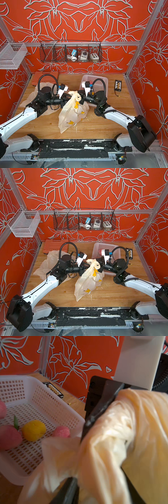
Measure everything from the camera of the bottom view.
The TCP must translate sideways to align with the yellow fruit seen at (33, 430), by 8.0 inches to the left.
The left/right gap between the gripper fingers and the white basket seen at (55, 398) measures 6.9 inches to the left.
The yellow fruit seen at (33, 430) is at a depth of 11.9 inches.
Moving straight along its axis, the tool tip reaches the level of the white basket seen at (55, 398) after 13.1 inches.
